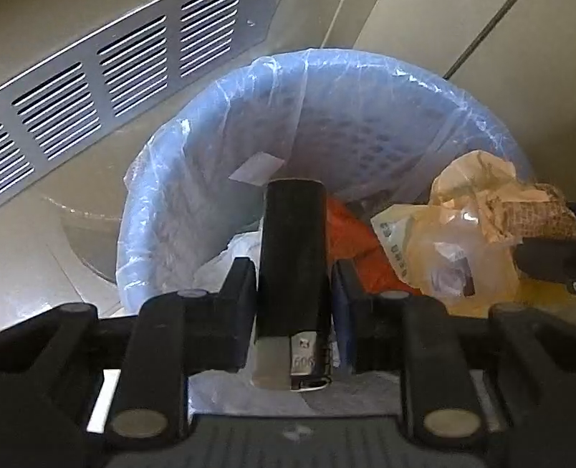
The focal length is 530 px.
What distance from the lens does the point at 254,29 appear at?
251 mm

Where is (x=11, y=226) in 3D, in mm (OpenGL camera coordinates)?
(-148, -1, -261)

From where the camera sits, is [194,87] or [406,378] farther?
[194,87]

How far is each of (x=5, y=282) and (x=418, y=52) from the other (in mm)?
316

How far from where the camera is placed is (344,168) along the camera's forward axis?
0.395 meters

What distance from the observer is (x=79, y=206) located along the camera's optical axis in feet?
0.982

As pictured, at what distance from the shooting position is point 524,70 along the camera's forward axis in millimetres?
272

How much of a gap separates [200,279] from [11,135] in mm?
204

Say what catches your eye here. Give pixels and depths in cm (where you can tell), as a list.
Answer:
- metal vent grille [60,117]: 20.7 cm
- crumpled yellow-orange plastic wrapper [461,254]: 21.1 cm
- pale blue mesh waste basket [196,146]

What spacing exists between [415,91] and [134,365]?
0.906 ft

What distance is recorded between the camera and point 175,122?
27.4cm

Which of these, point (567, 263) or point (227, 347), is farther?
point (567, 263)

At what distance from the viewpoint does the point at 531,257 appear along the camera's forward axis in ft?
0.627

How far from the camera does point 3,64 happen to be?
0.508 ft

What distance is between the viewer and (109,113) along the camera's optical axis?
231 mm

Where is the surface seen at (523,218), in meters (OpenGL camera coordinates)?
(0.092, 0.003, -0.197)

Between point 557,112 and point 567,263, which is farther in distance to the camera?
point 557,112

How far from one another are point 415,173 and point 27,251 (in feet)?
0.861
